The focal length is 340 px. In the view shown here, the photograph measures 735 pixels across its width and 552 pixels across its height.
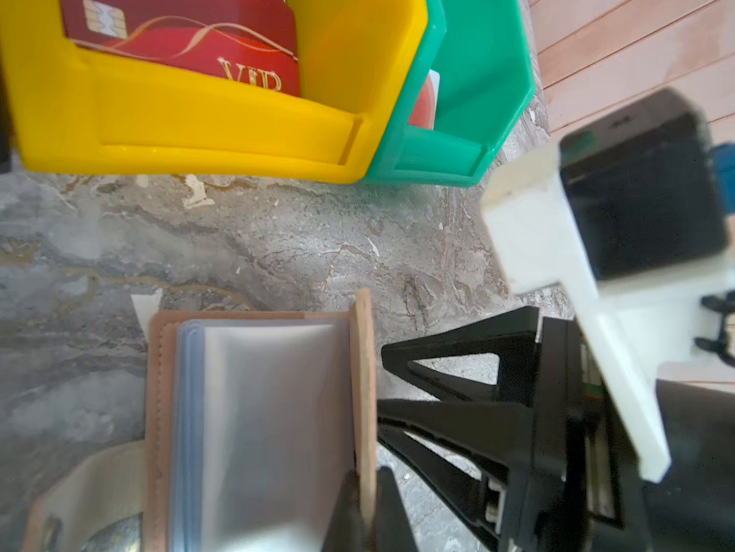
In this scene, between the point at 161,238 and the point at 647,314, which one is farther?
the point at 161,238

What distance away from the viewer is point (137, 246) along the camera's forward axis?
4.94 inches

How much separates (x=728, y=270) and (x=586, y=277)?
2.5cm

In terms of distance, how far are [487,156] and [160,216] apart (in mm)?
199

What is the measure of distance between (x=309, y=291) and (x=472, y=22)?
0.638ft

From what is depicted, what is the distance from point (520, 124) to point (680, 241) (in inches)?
16.75

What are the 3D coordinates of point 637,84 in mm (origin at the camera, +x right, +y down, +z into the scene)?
(378, -250, 493)

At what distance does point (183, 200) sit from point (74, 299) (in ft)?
0.164

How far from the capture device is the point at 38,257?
10.7 cm

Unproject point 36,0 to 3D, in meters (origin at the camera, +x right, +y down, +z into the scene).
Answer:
(-0.065, -0.050, 0.069)

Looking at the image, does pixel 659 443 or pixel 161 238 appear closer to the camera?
pixel 659 443

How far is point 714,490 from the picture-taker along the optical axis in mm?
99

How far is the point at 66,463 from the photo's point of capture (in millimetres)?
103

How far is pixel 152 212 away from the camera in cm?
13.1

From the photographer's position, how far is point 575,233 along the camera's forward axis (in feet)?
0.245

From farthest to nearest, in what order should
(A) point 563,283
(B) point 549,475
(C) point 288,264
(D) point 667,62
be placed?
(D) point 667,62
(C) point 288,264
(B) point 549,475
(A) point 563,283

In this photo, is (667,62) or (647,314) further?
(667,62)

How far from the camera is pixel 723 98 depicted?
439 millimetres

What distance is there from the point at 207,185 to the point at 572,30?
0.621 metres

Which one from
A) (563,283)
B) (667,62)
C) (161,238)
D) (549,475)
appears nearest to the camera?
(563,283)

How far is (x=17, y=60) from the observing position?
7.2cm

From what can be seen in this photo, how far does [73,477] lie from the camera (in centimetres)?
10.2

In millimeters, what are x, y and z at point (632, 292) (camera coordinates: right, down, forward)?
(56, 3, 73)
